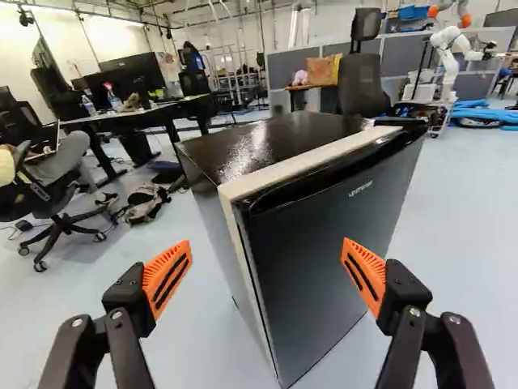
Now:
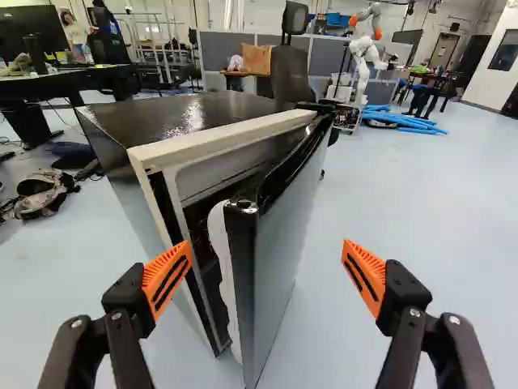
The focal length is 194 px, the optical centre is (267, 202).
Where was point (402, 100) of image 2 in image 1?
[504, 92]
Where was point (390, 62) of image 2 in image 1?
[486, 51]
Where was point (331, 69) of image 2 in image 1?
[408, 67]
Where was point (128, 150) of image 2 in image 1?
[217, 187]
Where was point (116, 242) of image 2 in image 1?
[195, 248]
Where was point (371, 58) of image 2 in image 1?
[459, 49]
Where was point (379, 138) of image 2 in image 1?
[475, 139]
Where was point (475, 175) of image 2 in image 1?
out of view
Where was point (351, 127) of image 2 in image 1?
[437, 129]
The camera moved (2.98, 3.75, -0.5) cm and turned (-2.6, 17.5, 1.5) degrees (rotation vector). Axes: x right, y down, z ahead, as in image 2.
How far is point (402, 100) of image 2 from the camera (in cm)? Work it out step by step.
In image 1: (504, 92)
Lens distortion: too large to triangulate
Estimated depth ≈ 482.3 cm
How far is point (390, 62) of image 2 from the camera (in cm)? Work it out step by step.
In image 1: (486, 51)
Lens distortion: too large to triangulate
Estimated depth ≈ 245.2 cm
